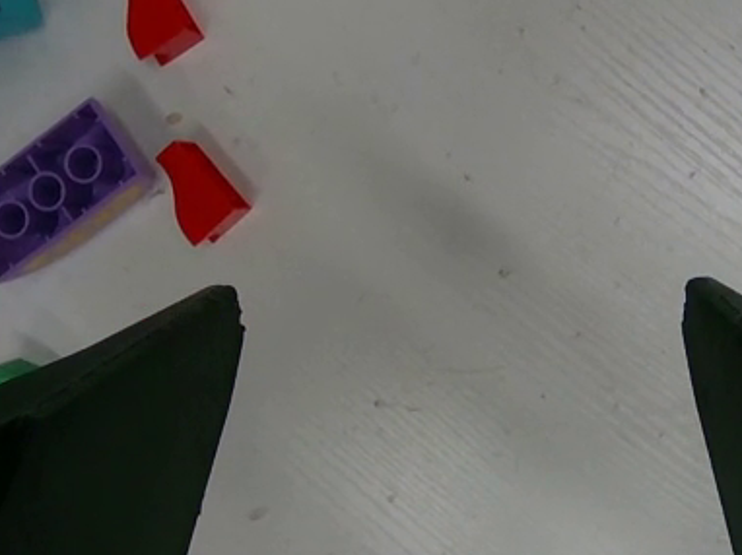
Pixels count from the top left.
Question: Please say whether the purple brick lies to the right of the robot's hand. Write 1 for yes and 0 for no.
Answer: 0

Question: Give the along-axis distance from the fingertip plane to the purple brick. Use millimeters. No need to be exact.
Answer: 81 millimeters from the fingertips.

